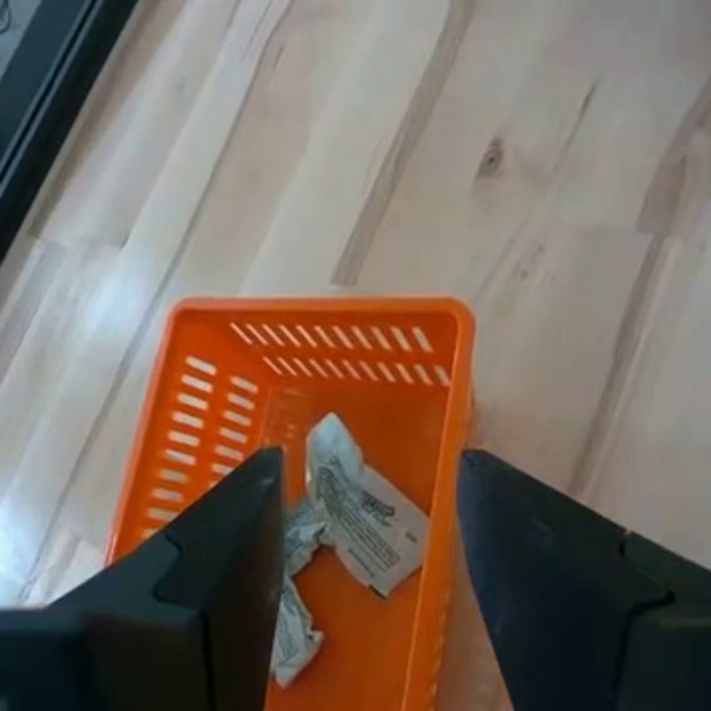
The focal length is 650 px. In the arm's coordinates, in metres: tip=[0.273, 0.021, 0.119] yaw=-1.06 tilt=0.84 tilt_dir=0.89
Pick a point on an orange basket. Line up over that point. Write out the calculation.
Orange basket: at (271, 361)
Where the gripper would land: (491, 559)
Error right in the image ≈ -0.071 m
Error up in the image ≈ 0.075 m
Image right, in the arm's axes = (cos(yaw), sin(yaw)) = (cos(-1.06), sin(-1.06)) = (0.489, -0.872)
Image up, in the arm's axes = (-sin(yaw), cos(yaw)) = (0.872, 0.489)
Move = error right × image right + error up × image up = -0.071 × (0.489, -0.872) + 0.075 × (0.872, 0.489) = (0.031, 0.099) m
Target = tip + move = (0.273, 0.021) + (0.031, 0.099) = (0.304, 0.120) m
Distance to move = √(0.031² + 0.099²) = 0.104 m
Lined up to begin with (within 0.02 m)? 0.104 ≥ 0.02, so no
